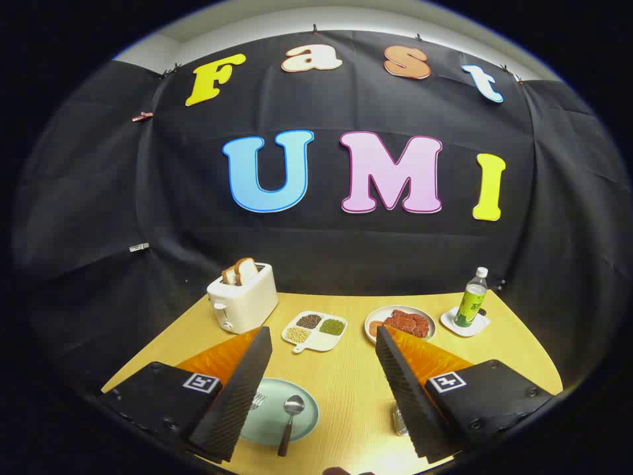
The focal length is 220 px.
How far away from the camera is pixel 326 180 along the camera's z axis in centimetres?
71.3

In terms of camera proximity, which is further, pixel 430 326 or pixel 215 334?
pixel 215 334

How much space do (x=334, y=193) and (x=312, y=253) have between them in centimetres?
26.1

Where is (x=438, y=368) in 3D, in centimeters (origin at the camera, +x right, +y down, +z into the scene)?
(5.9, 7.3, 7.4)

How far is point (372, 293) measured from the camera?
822mm

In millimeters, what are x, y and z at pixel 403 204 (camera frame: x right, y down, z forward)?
(304, -134, 707)

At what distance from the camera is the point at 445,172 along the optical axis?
0.652 metres

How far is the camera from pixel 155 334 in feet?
2.365

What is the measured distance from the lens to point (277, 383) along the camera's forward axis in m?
0.348

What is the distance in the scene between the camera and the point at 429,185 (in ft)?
2.210

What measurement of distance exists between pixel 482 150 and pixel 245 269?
0.999m

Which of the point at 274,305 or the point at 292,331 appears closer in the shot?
the point at 292,331

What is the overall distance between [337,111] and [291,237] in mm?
548

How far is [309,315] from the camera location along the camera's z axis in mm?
630

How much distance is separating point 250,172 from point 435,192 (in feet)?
2.200

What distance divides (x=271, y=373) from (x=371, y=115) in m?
0.924

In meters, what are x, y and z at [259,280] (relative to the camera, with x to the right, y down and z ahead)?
(-0.169, 0.144, 0.608)

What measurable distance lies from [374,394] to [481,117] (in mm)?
1114

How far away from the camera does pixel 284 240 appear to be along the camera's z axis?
79.4 centimetres

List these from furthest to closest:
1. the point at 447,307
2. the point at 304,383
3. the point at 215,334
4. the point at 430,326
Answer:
the point at 447,307 > the point at 215,334 > the point at 430,326 > the point at 304,383

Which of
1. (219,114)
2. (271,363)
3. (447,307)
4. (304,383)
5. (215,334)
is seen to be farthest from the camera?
(219,114)

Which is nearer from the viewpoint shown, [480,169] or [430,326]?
[430,326]

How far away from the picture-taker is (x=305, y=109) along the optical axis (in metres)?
0.640
